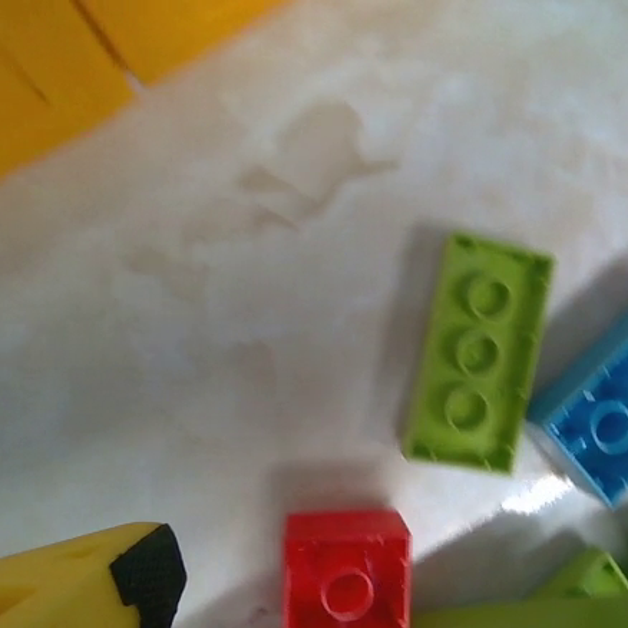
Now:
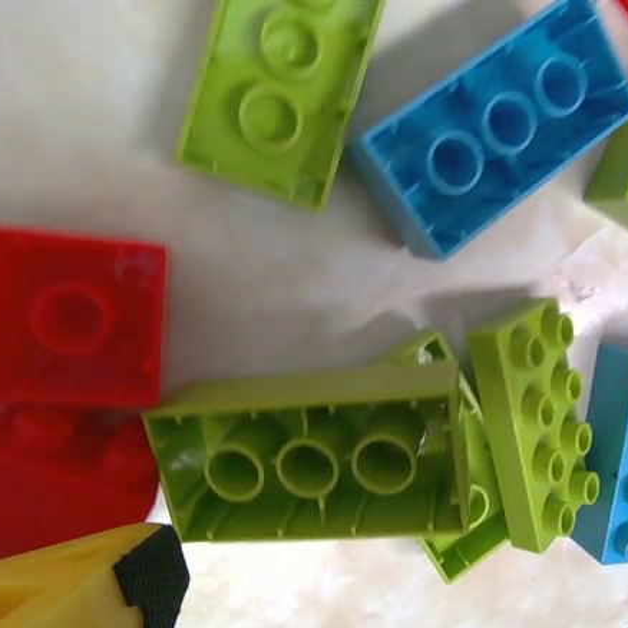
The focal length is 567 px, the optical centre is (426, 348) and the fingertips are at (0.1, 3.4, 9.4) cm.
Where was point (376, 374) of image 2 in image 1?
[576, 614]
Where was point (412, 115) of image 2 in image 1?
[577, 400]
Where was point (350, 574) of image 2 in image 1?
out of view
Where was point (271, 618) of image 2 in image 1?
out of view
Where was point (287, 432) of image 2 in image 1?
out of view
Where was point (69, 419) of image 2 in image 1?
out of view
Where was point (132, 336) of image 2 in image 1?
[388, 598]
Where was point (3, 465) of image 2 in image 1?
out of view
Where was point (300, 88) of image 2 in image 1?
[486, 380]
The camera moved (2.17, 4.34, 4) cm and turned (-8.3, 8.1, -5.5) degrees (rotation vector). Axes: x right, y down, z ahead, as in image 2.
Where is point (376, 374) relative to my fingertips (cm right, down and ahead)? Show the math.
Same point in image 1: (576, 614)
Lens distortion: small
Without the rotation = (576, 614) rotated by (8.3, -8.1, 5.5) degrees = (467, 523)
Shift in y = 523 - 374 = 149 px
Pixels from centre = 523 - 348 = 175 px
Depth = (focal length * move down - pixels from centre * move ahead) / shift = (567 * 4.34 - 175 * 4) / 149 = (2460.78 - 700) / 149 = 1760.78 / 149 = 11.8 cm
Right of the camera = (x - centre x) * depth / focal length = (376 - 426) * 11.8 / 567 = -1.0 cm
Down from the camera = (y - centre y) * depth / focal length = (374 - 348) * 11.8 / 567 = 0.5 cm
From the fingertips = (right, down, depth) - fingertips = (-1.0, 0.5, 11.8) - (0.1, 3.4, 9.4) = (-1.1, -2.9, 2.4) cm
Would the fingertips close on that exact spot? no
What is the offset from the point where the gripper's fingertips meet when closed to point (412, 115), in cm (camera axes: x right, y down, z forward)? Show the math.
Same point in image 1: (577, 400)
Lens distortion: small
Without the rotation = (577, 400) rotated by (8.3, -8.1, 5.5) degrees = (492, 327)
Shift in y = 327 - 115 = 212 px
Pixels from centre = 327 - 348 = -21 px
Depth = (focal length * move down - pixels from centre * move ahead) / shift = (567 * 4.34 - (-21) * 4) / 212 = (2460.78 - (-84)) / 212 = 2544.78 / 212 = 12.0 cm
Right of the camera = (x - centre x) * depth / focal length = (412 - 426) * 12.0 / 567 = -0.3 cm
Down from the camera = (y - centre y) * depth / focal length = (115 - 348) * 12.0 / 567 = -4.9 cm
From the fingertips = (right, down, depth) - fingertips = (-0.3, -4.9, 12.0) - (0.1, 3.4, 9.4) = (-0.4, -8.3, 2.6) cm
Would the fingertips close on that exact spot? no
